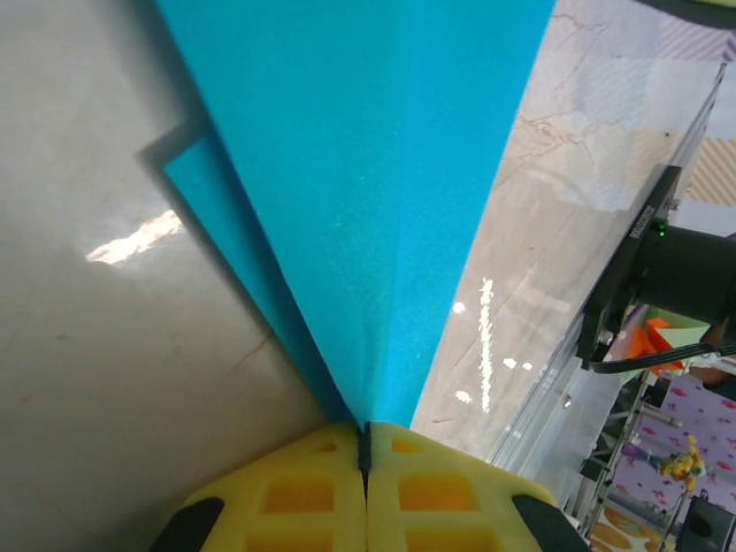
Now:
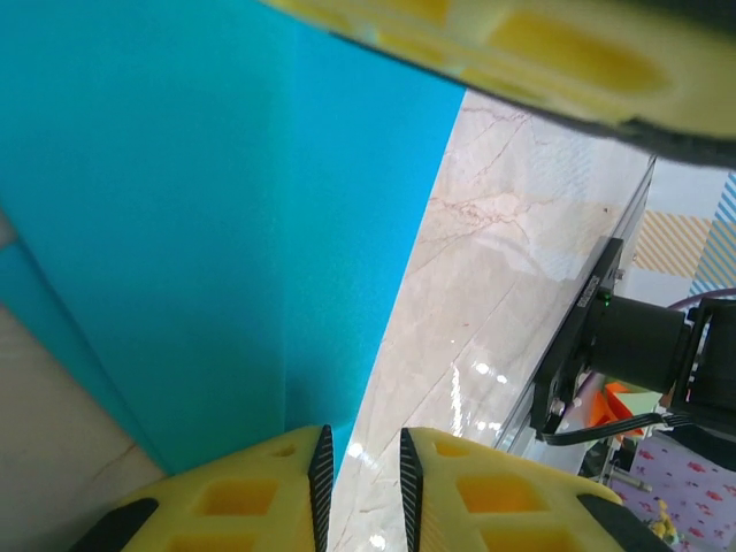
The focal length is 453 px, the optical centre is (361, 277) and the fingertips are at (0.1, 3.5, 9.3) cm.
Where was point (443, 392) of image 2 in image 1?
[507, 314]
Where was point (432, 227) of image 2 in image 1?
[511, 144]
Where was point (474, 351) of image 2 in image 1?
[536, 276]
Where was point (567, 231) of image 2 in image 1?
[628, 156]
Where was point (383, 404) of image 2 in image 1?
[458, 320]
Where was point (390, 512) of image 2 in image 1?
[456, 425]
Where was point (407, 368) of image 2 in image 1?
[480, 287]
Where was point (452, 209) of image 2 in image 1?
[529, 126]
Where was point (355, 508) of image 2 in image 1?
[429, 418]
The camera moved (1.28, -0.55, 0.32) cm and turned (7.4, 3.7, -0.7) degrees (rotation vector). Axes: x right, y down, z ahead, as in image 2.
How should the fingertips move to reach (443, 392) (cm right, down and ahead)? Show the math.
Same point in image 1: (507, 314)
Lens distortion: small
With the camera's turn undone = (507, 314) rotated by (-7.4, -3.7, 0.7) degrees = (477, 374)
Shift in x = 477 - 443 = 34 px
Pixels from centre = 477 - 361 = 116 px
Depth = (focal length · move right - pixels from centre · move ahead) / shift = (453 · 1.28 - 116 · 0.32) / 34 = (579.84 - 37.12) / 34 = 542.72 / 34 = 16.0 cm
Right of the camera = (x - centre x) · depth / focal length = (443 - 361) · 16.0 / 453 = 2.9 cm
Down from the camera = (y - centre y) · depth / focal length = (392 - 277) · 16.0 / 453 = 4.1 cm
Offset = (right, down, depth) - fingertips = (2.9, 4.1, 16.0) - (0.1, 3.5, 9.3) = (2.8, 0.6, 6.7) cm
Between the fingers? no
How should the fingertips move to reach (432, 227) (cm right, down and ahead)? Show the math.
Same point in image 1: (511, 144)
Lens distortion: small
With the camera's turn undone = (511, 144) rotated by (-7.4, -3.7, 0.7) degrees = (477, 209)
Shift in x = 477 - 432 = 45 px
Pixels from centre = 477 - 361 = 116 px
Depth = (focal length · move right - pixels from centre · move ahead) / shift = (453 · 1.28 - 116 · 0.32) / 45 = (579.84 - 37.12) / 45 = 542.72 / 45 = 12.1 cm
Right of the camera = (x - centre x) · depth / focal length = (432 - 361) · 12.1 / 453 = 1.9 cm
Down from the camera = (y - centre y) · depth / focal length = (227 - 277) · 12.1 / 453 = -1.3 cm
Offset = (right, down, depth) - fingertips = (1.9, -1.3, 12.1) - (0.1, 3.5, 9.3) = (1.8, -4.8, 2.8) cm
Between the fingers? no
